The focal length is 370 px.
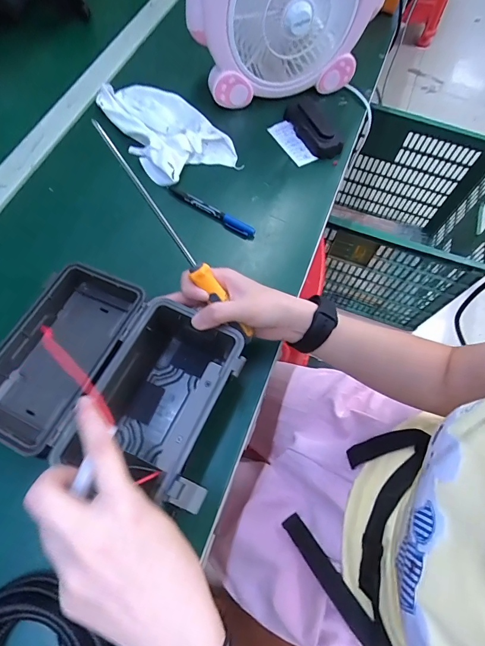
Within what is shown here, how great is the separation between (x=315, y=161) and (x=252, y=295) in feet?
0.965

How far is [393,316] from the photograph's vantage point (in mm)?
1160

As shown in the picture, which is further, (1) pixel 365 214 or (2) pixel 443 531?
(1) pixel 365 214

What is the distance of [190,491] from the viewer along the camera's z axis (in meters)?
0.301

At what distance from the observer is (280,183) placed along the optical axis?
20.81 inches

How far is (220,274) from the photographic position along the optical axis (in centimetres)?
37.3

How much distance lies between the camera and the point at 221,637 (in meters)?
0.229

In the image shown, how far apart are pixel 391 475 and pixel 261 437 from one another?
22.9cm

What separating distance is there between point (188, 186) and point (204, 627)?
47.2 centimetres

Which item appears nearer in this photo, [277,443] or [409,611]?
[409,611]

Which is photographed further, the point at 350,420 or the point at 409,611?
the point at 350,420

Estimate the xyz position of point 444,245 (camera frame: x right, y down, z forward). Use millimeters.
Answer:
(613, -235, 1129)

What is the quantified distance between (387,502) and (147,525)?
29.7cm

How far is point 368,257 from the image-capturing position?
964mm

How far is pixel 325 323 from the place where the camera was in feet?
1.276

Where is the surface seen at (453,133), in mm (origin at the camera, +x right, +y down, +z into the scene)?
(542, -487, 958)

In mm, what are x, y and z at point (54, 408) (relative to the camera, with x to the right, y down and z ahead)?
(-176, 80, 348)

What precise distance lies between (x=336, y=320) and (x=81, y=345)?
0.864 feet

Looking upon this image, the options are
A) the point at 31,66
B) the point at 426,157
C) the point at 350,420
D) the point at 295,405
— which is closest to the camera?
the point at 350,420

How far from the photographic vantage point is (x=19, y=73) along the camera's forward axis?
0.765 metres

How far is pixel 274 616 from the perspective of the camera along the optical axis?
459mm

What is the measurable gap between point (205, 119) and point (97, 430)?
0.476 m

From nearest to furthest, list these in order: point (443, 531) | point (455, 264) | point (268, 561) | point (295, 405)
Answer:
point (443, 531) < point (268, 561) < point (295, 405) < point (455, 264)
